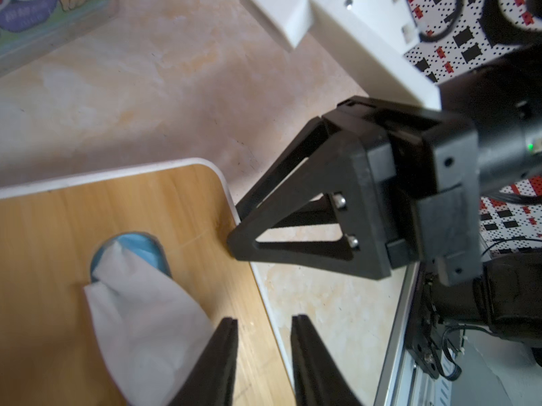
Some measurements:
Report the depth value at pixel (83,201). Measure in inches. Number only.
3.8
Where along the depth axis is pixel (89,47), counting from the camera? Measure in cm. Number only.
17.1
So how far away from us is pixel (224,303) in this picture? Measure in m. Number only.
0.121
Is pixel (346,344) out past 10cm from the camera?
Yes
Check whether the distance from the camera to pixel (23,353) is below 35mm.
No
